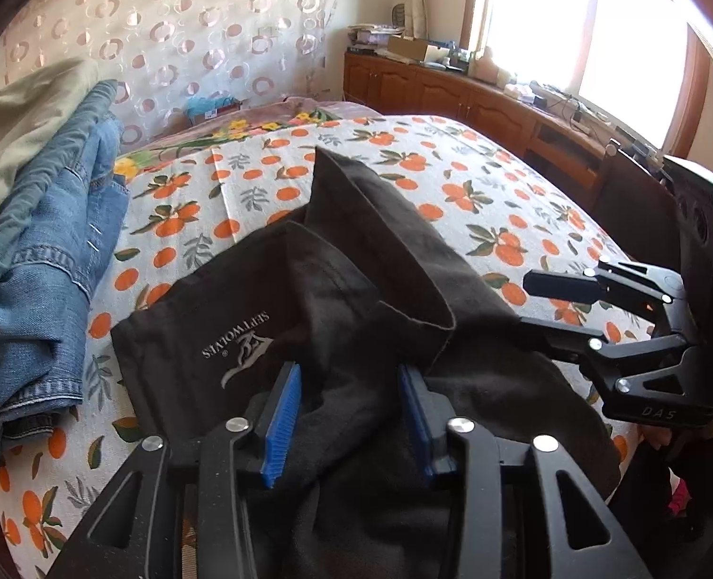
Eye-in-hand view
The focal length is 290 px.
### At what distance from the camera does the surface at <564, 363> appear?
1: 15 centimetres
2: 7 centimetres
1

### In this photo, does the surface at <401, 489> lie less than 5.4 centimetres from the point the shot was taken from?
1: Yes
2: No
2

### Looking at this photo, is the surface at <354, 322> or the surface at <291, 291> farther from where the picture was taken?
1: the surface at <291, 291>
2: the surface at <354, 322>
1

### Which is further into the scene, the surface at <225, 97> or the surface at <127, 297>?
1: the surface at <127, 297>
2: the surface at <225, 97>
2

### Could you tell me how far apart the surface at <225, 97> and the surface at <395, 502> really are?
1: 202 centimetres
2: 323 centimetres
1

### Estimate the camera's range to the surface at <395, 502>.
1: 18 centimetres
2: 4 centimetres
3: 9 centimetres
3

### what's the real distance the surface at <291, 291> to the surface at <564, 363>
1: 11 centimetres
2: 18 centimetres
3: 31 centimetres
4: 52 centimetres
2

